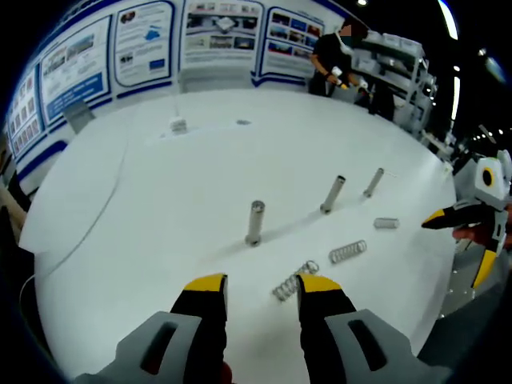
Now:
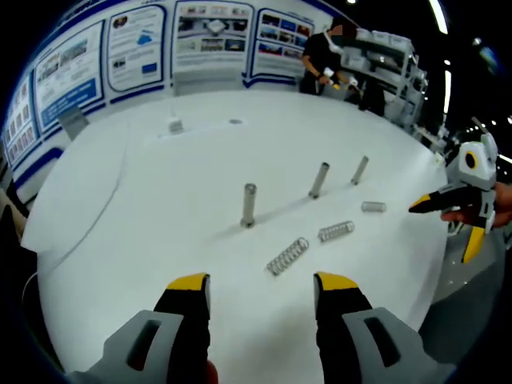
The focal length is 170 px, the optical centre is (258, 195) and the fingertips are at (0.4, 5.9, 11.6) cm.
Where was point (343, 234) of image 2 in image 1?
[355, 255]
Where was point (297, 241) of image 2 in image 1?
[306, 264]
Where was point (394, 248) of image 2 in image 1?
[404, 267]
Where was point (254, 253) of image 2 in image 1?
[259, 274]
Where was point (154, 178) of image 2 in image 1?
[154, 183]
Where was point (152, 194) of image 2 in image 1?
[150, 201]
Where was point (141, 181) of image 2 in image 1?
[139, 185]
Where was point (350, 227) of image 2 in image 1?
[362, 247]
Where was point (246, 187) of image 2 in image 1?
[253, 205]
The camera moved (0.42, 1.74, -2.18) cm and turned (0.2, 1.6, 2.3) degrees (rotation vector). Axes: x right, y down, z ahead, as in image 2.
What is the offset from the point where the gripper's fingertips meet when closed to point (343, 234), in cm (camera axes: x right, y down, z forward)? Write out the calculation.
In image 1: (355, 255)
Lens distortion: too large to triangulate
Depth by eye ~ 20.4 cm
Right of the camera ~ 11.4 cm
Down from the camera ~ 5.2 cm
Offset = (right, down, depth) - fingertips = (11.4, 5.2, 20.4) - (0.4, 5.9, 11.6) = (11.0, -0.7, 8.8) cm
Between the fingers? no
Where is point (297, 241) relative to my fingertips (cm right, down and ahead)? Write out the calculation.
In image 1: (306, 264)
Lens distortion: too large to triangulate
Depth by eye ~ 18.4 cm
Right of the camera = (x - centre x) * depth / focal length = (297 - 258) * 18.4 / 170 = 4.2 cm
Down from the camera = (y - centre y) * depth / focal length = (241 - 195) * 18.4 / 170 = 5.0 cm
Offset = (right, down, depth) - fingertips = (4.2, 5.0, 18.4) - (0.4, 5.9, 11.6) = (3.8, -0.9, 6.8) cm
Between the fingers? no
